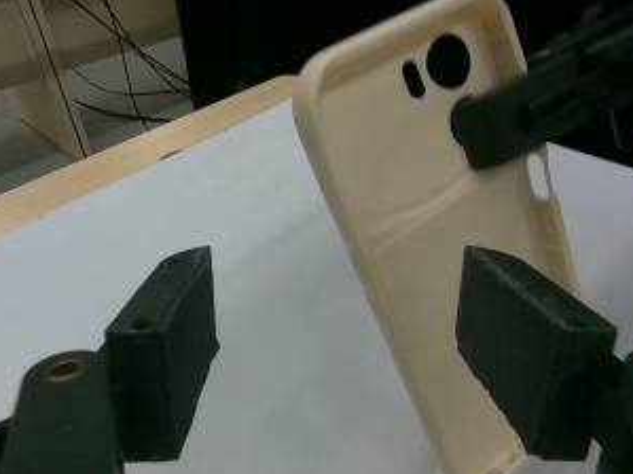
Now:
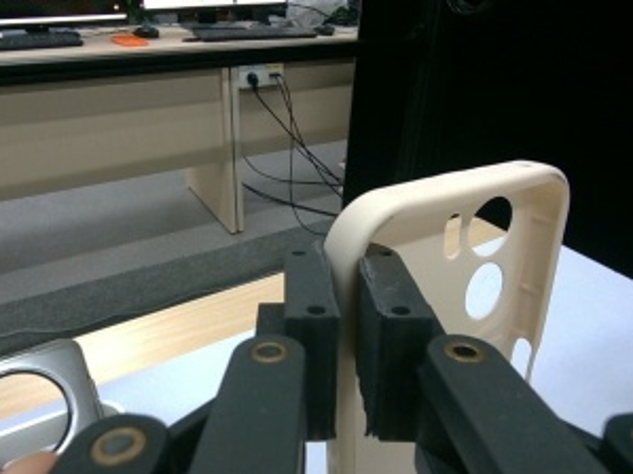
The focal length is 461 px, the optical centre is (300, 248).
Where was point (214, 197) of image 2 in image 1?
[49, 123]
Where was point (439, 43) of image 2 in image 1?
out of view
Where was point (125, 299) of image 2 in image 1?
out of view
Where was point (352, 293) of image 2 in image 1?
moved
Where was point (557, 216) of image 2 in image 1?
moved
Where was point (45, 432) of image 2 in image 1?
out of view
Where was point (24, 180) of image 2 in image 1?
out of view
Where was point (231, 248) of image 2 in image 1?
hidden
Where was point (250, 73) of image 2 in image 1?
out of view
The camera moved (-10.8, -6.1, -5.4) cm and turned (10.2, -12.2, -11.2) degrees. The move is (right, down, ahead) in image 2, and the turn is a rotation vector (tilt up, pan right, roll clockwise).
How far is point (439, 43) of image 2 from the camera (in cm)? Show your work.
Same point in image 1: out of view, so can't triangulate
Depth by eye: about 131.7 cm
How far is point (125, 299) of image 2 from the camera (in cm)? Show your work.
Same point in image 1: out of view, so can't triangulate
Depth by eye: about 157.2 cm
